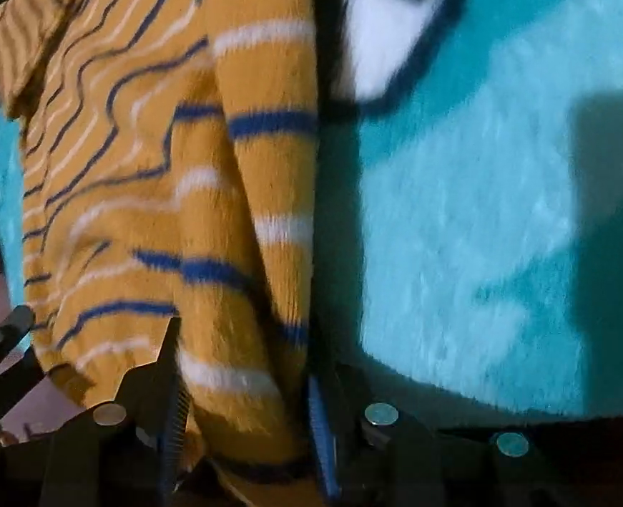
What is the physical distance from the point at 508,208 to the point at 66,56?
27.2 cm

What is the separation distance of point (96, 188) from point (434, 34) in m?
0.17

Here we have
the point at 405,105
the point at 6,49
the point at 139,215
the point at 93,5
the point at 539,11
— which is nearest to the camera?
the point at 539,11

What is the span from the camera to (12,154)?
490 millimetres

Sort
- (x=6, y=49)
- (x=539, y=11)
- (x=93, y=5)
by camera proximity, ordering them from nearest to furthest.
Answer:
(x=539, y=11) < (x=93, y=5) < (x=6, y=49)

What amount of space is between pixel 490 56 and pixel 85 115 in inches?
8.21

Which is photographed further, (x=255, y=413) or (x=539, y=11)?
(x=255, y=413)

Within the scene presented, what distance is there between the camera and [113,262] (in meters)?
0.18

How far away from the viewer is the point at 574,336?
0.08 m

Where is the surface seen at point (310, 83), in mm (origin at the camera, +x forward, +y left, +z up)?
(97, 0, 39)

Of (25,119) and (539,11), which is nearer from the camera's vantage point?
(539,11)

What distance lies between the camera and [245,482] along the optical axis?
0.344ft

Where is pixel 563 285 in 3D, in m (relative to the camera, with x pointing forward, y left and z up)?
(0.076, -0.050, -0.007)

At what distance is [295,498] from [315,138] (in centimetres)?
9.1

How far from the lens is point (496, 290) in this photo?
86 mm

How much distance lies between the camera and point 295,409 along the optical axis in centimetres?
10.6

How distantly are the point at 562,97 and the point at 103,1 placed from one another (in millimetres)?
231

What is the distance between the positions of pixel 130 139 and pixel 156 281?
0.206 ft

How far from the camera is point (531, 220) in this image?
7.9cm

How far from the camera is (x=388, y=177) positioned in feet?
0.33

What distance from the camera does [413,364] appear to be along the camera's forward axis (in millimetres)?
103

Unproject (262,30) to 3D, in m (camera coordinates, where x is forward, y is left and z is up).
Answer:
(0.096, 0.011, 0.054)

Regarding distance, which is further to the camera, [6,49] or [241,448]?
[6,49]
